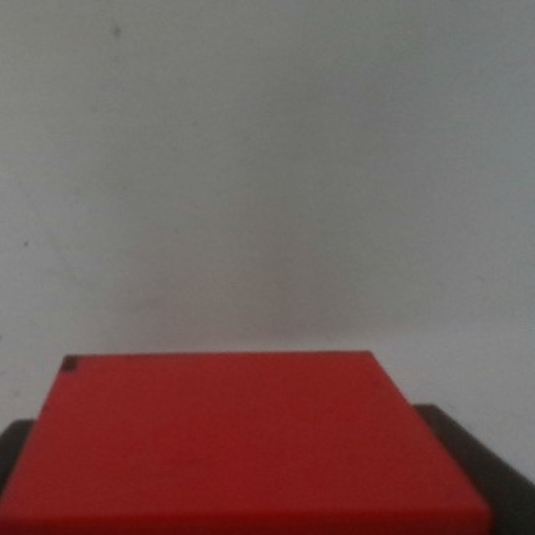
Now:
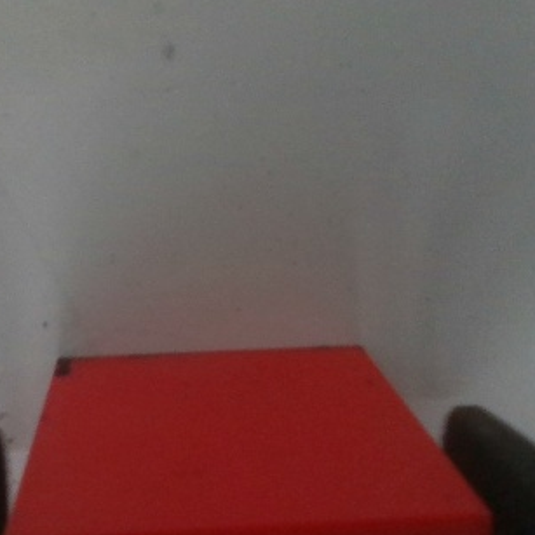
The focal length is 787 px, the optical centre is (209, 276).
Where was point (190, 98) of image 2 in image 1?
[134, 67]
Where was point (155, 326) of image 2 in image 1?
[111, 245]
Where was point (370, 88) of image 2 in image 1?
[270, 58]
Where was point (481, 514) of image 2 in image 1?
on the gripper
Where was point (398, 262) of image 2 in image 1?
[297, 194]
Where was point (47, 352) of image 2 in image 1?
[26, 267]
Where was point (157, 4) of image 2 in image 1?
out of view
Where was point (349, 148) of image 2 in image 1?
[256, 105]
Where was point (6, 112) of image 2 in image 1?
out of view
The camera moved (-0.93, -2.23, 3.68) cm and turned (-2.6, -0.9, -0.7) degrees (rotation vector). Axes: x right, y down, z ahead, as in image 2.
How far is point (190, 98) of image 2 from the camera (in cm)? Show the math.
Match in image 1: (134, 67)
Lens distortion: small
With the camera's turn undone = (134, 67) rotated by (2.6, 0.9, 0.7) degrees = (148, 28)
Shift in y = 28 - 98 = -70 px
Pixels from centre = 28 - 276 = -248 px
Depth = (focal length * move down - pixels from centre * move ahead) / shift = (787 * (-2.23) - (-248) * 3.68) / (-70) = (-1755.01 - (-912.64)) / (-70) = -842.37 / (-70) = 12.0 cm
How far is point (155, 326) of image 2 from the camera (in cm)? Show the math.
Match in image 1: (111, 245)
Lens distortion: small
With the camera's turn undone = (111, 245) rotated by (2.6, 0.9, 0.7) degrees = (124, 208)
Shift in y = 208 - 326 = -118 px
Pixels from centre = 208 - 276 = -68 px
Depth = (focal length * move down - pixels from centre * move ahead) / shift = (787 * (-2.23) - (-68) * 3.68) / (-118) = (-1755.01 - (-250.24)) / (-118) = -1504.77 / (-118) = 12.8 cm
